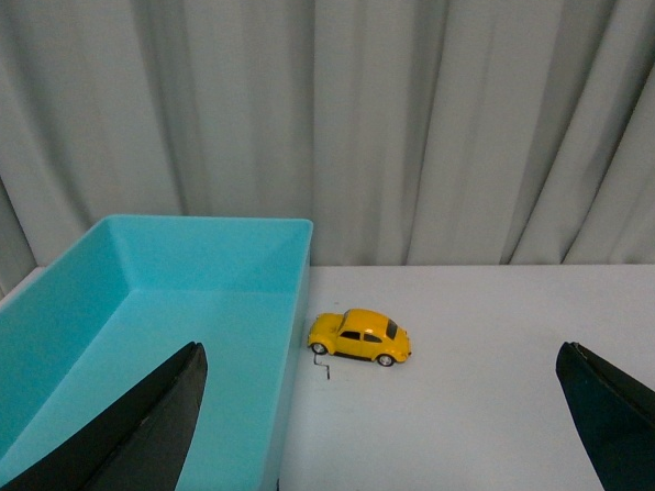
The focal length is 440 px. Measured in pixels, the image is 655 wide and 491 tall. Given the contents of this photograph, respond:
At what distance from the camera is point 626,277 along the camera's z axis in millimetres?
578

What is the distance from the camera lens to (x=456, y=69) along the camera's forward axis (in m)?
0.44

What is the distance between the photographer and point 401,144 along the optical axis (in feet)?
1.63

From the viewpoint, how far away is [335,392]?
0.42 meters

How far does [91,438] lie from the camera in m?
0.07

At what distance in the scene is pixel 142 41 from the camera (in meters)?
0.44

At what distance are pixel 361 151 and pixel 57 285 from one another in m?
0.34

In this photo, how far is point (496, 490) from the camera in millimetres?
334

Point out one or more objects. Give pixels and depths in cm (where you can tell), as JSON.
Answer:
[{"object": "teal bin", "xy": [296, 346]}, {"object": "yellow beetle toy", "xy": [359, 337], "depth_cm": 43.1}]

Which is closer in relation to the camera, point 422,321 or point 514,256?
point 422,321

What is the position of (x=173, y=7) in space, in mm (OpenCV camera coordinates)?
(-153, -236, 438)

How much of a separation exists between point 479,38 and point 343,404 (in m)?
0.38

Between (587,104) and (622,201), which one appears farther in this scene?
(622,201)

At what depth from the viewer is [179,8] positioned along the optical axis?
43.7 centimetres

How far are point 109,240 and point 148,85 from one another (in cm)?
17.7

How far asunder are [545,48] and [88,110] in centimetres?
49.0

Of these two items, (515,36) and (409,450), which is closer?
(409,450)

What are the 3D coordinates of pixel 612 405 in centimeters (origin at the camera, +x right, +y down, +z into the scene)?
(5.4, 3.0, 8.1)
